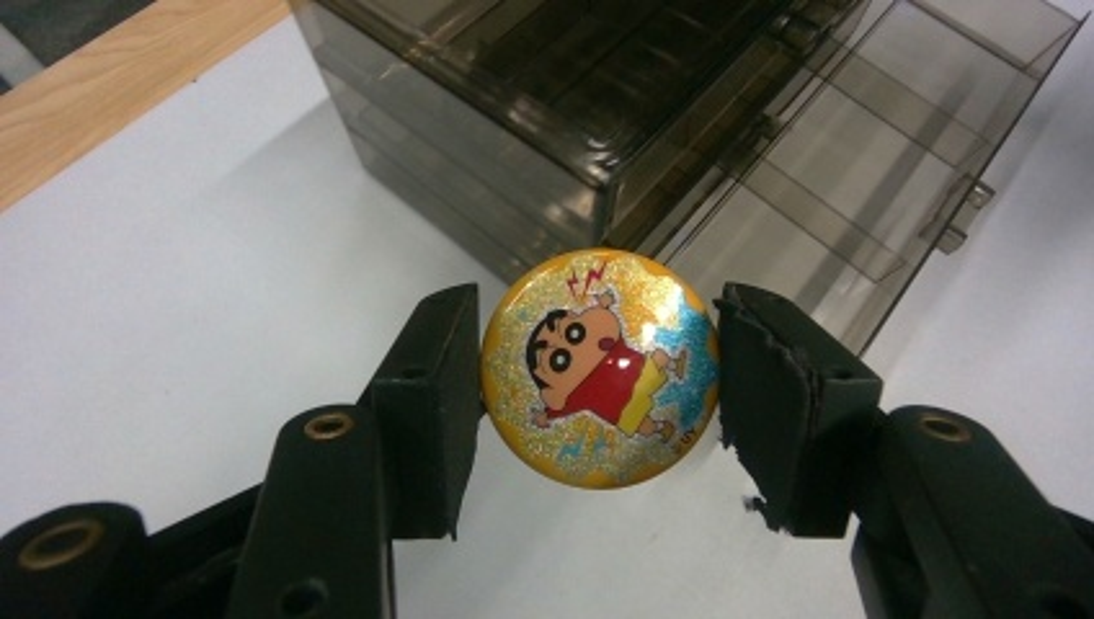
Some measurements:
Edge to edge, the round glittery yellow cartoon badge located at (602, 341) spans 3.7 centimetres.
